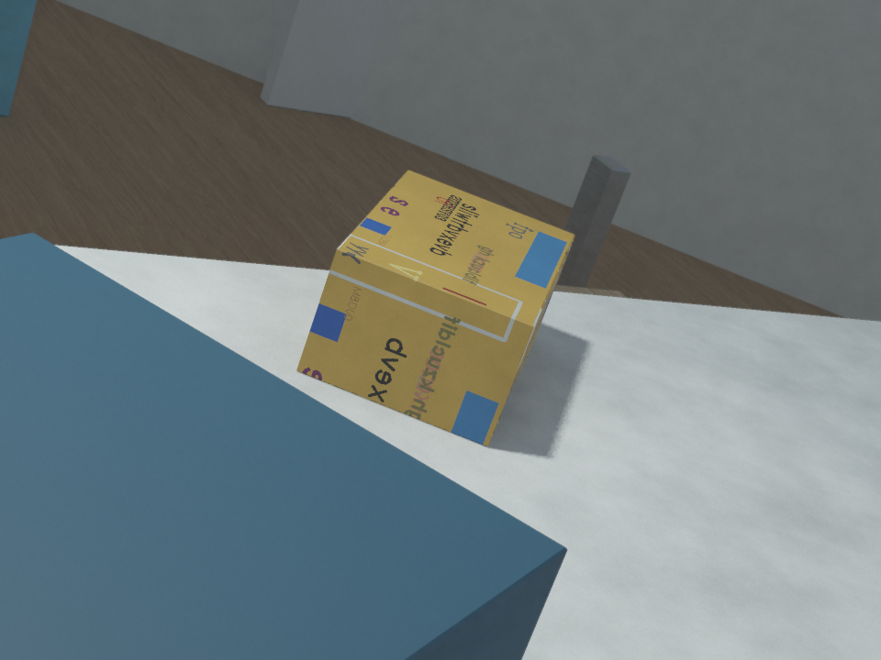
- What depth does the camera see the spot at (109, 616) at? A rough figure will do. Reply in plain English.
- The estimated depth of the spot at (109, 616) from the camera is 402 millimetres.
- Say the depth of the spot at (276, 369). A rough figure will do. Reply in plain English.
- Seen from the camera, the spot at (276, 369) lies at a depth of 787 millimetres.
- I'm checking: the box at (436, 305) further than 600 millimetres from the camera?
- Yes
